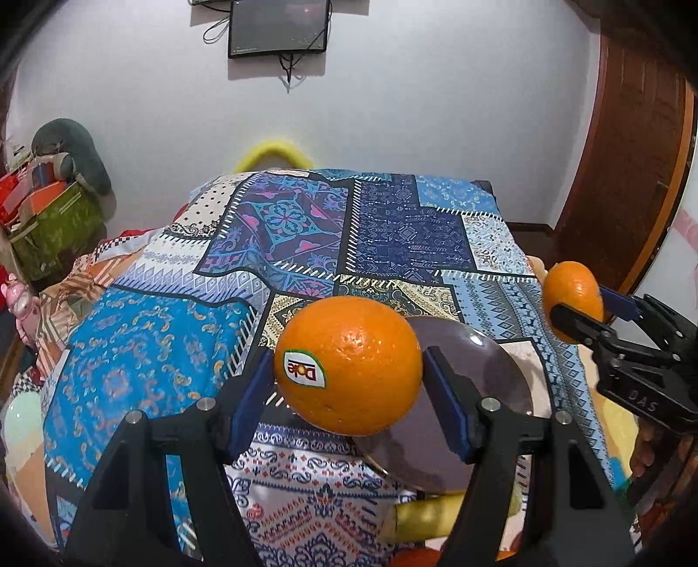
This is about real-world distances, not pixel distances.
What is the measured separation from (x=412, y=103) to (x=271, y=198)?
1.034 meters

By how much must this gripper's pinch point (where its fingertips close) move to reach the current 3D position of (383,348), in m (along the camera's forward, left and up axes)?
(-0.033, -0.013, 0.010)

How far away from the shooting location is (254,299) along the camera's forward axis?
28.0 cm

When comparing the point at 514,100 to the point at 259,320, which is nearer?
the point at 259,320

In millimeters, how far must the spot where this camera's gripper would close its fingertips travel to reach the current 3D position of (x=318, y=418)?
41

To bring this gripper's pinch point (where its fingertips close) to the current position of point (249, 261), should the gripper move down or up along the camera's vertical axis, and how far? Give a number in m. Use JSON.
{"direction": "up", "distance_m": 0.058}

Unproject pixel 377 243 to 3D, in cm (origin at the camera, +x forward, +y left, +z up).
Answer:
(42.3, -4.4, 6.0)

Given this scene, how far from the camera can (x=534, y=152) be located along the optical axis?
131.2cm

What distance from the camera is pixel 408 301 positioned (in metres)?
0.341

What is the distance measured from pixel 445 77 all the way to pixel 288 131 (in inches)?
31.81

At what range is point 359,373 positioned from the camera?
0.092 m

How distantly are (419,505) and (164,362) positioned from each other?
250mm

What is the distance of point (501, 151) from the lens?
1285mm

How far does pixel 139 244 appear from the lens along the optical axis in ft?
1.758

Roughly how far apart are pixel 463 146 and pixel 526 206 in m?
0.803

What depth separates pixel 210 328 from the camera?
25.3 centimetres

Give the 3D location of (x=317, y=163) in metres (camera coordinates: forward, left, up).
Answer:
(1.177, 0.151, 0.554)

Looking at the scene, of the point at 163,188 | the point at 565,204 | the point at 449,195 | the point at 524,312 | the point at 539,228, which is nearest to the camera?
the point at 524,312

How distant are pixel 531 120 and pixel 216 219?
1783mm

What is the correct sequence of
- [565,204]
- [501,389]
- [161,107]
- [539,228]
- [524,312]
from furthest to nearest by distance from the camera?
[539,228] → [565,204] → [161,107] → [524,312] → [501,389]

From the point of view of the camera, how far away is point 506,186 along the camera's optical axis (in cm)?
146.7

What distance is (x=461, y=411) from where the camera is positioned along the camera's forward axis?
0.230 ft

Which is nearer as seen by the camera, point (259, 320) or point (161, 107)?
point (259, 320)

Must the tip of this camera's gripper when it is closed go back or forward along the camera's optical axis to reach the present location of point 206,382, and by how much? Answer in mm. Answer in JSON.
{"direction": "forward", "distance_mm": 70}

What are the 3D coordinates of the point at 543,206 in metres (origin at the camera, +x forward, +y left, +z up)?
(1.657, -1.532, 0.590)

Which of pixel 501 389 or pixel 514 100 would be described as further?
pixel 514 100

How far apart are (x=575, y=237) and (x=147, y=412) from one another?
2372 mm
